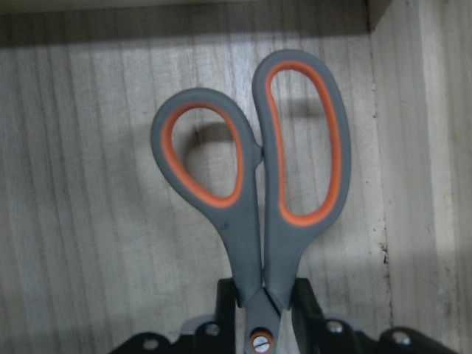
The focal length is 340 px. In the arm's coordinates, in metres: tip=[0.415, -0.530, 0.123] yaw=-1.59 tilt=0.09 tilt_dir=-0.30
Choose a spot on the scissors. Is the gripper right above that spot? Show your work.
Scissors: at (264, 287)
Going straight down, the gripper lands at: (262, 300)
Error right in the image ≈ 0.000 m
Error up in the image ≈ 0.011 m
Image right, in the arm's axes = (cos(yaw), sin(yaw)) = (cos(-1.59), sin(-1.59)) = (-0.019, -1.000)
Image up, in the arm's axes = (-sin(yaw), cos(yaw)) = (1.000, -0.019)
Move = error right × image right + error up × image up = 0.000 × (-0.019, -1.000) + 0.011 × (1.000, -0.019) = (0.011, 0.000) m
New position = tip + move = (0.415, -0.530) + (0.011, 0.000) = (0.426, -0.530) m
Length of the move = √(0.011² + 0.000²) = 0.011 m
Lined up (within 0.02 m)? 0.011 < 0.02, so yes
